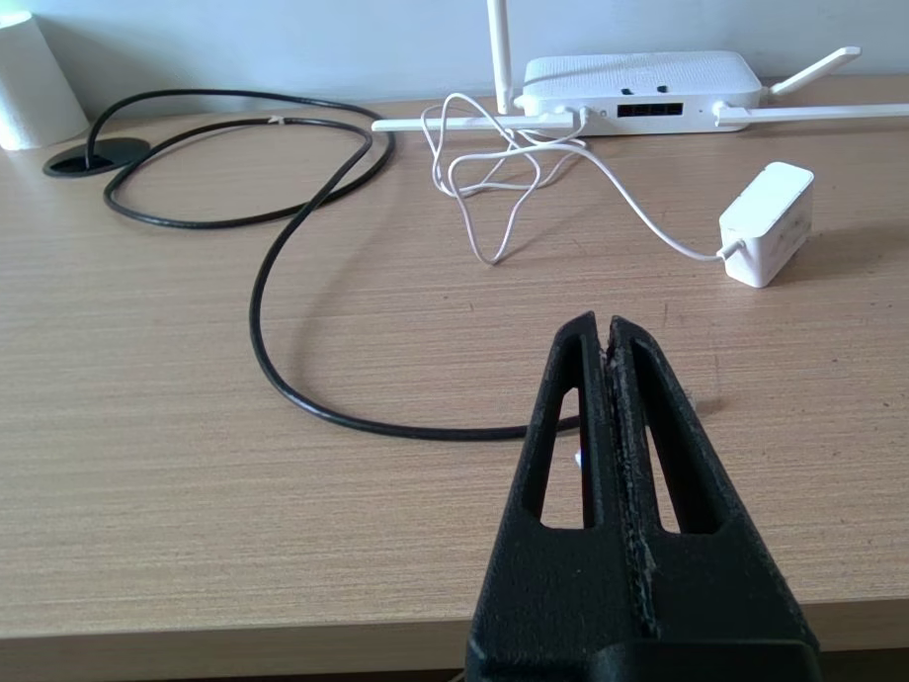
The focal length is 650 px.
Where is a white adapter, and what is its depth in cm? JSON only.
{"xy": [768, 224], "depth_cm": 35.2}
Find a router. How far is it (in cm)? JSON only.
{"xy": [638, 83], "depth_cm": 57.4}
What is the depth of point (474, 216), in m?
0.466
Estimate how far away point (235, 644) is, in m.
0.243
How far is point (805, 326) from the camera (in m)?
0.353
